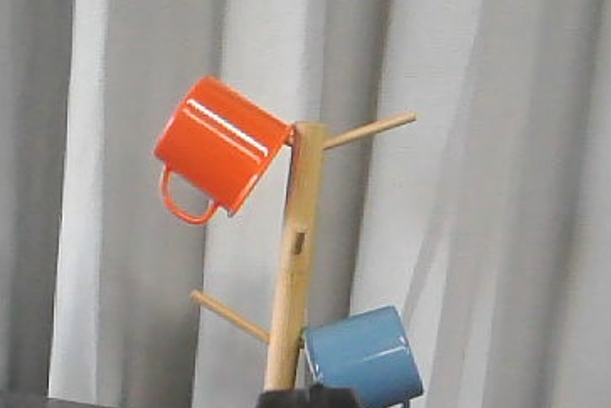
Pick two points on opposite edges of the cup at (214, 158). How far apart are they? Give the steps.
Real size ~ 6.8 cm
Edge pixels: (165, 128), (255, 184)
Apparent size = sqrt((255 - 165)**2 + (184 - 128)**2) = 106 px
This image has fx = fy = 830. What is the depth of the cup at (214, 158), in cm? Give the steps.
Distance = focal length * real size / apparent size = 830 * 6.8 / 106 = 53.2 cm
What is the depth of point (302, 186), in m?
0.534
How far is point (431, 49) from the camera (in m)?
0.655
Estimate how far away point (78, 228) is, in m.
0.733
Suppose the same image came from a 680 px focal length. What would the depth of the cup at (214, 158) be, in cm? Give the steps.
Distance = focal length * real size / apparent size = 680 * 6.8 / 106 = 43.6 cm
